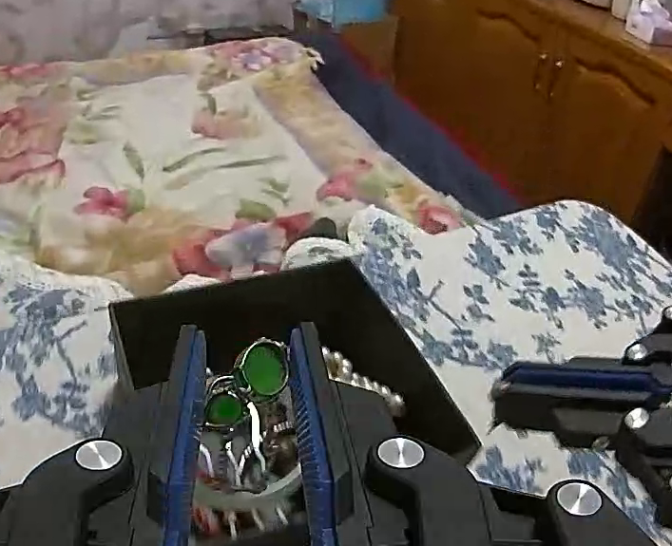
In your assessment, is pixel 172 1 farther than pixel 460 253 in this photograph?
Yes

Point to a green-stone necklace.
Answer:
(254,380)

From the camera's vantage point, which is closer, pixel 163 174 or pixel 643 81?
pixel 163 174

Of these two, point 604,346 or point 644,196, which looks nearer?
point 604,346

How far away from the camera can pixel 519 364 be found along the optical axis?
19.7 cm

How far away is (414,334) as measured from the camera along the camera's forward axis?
0.359m

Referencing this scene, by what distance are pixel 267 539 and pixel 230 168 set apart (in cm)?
85.2

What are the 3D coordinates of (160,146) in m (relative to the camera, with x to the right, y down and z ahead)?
(-0.321, -0.230, 1.018)

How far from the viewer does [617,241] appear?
1.563 feet

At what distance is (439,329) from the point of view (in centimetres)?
36.5

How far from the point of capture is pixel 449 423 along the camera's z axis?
0.829ft

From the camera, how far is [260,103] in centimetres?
119.8

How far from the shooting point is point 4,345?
289 mm

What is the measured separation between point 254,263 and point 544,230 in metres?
0.426

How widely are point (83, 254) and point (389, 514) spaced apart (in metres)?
0.751

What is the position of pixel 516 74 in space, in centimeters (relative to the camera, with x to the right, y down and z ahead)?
(53.6, -55.2, 156.5)

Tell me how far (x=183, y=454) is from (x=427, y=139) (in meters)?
1.157

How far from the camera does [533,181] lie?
1.628 metres
